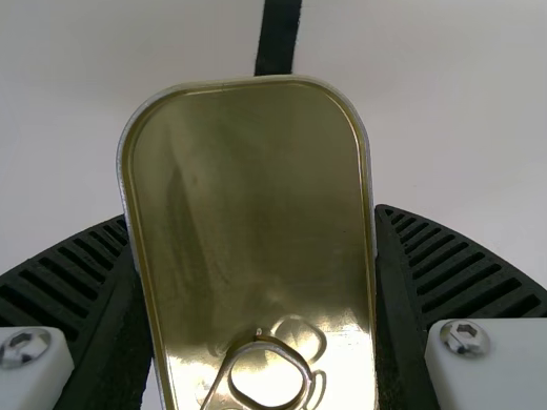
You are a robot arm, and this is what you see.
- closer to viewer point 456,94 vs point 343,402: point 343,402
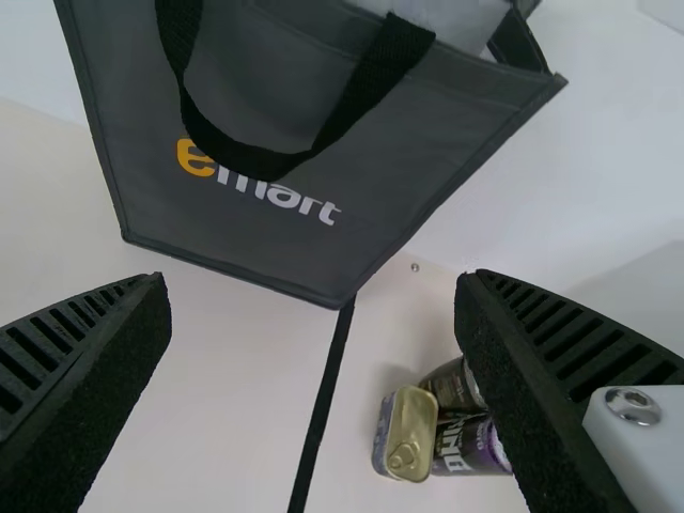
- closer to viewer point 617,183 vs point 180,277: point 617,183
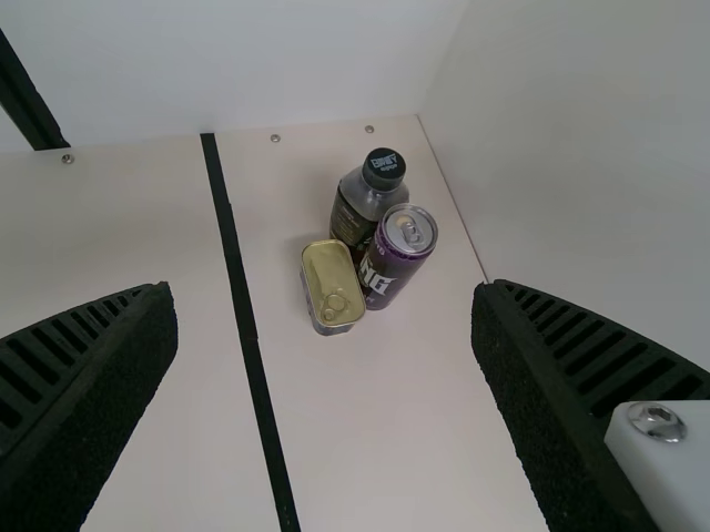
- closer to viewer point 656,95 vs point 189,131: point 656,95
